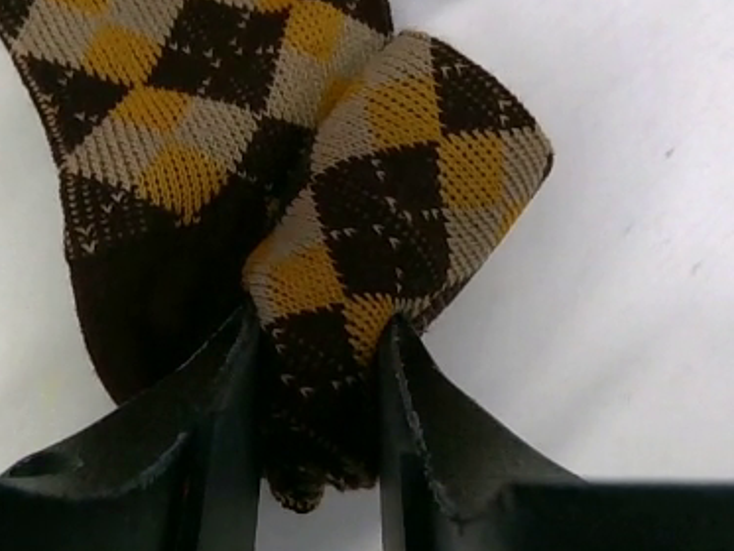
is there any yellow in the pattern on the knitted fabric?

yes, there are yellow diamonds in the pattern.

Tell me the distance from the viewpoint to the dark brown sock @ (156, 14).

I'd say 14.8 cm.

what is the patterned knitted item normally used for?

it's worn on a foot to keep it warm and comfortable.

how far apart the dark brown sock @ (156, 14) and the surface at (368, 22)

~4.3 cm

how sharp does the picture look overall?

a bit soft and grainy

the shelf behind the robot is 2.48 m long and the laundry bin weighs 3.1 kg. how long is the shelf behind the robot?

the shelf behind the robot is 2.48 m long.

